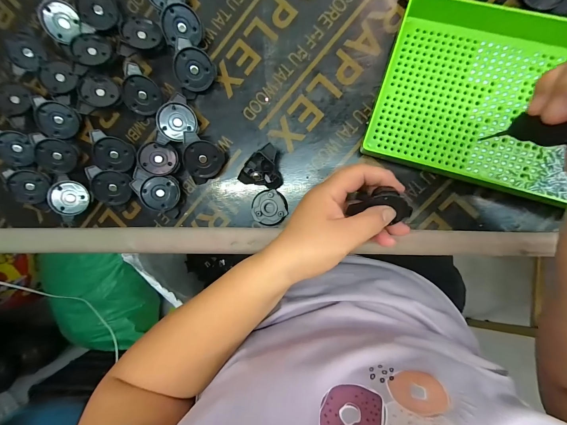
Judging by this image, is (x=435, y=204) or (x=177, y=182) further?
(x=177, y=182)

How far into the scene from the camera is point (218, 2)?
291mm

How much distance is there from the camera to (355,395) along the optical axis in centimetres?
18.5

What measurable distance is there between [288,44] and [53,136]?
304 mm

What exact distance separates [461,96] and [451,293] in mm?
272

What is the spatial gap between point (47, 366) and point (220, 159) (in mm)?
1267

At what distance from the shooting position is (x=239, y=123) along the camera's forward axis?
29.9 cm

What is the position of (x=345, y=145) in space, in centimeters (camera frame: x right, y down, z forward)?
(6.9, -7.5, 28.2)

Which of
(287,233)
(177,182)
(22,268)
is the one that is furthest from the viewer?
(22,268)

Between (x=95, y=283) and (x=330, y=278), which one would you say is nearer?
(x=330, y=278)

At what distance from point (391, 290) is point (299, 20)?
1.079 ft

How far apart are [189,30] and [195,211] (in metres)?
0.205

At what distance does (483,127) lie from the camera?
0.249m

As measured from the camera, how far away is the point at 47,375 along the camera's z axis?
966mm

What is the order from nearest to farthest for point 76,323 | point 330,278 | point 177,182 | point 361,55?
point 361,55
point 177,182
point 330,278
point 76,323

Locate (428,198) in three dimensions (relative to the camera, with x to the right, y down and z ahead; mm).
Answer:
(158, -16, 275)

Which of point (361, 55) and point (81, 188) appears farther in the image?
point (81, 188)

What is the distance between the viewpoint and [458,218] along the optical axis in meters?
0.273

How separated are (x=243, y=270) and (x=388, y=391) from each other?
149 millimetres

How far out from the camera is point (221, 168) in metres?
0.300

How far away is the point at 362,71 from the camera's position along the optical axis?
0.896ft

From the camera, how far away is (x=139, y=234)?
1.001 ft

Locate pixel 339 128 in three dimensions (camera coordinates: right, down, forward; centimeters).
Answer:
(6.3, -9.5, 28.2)
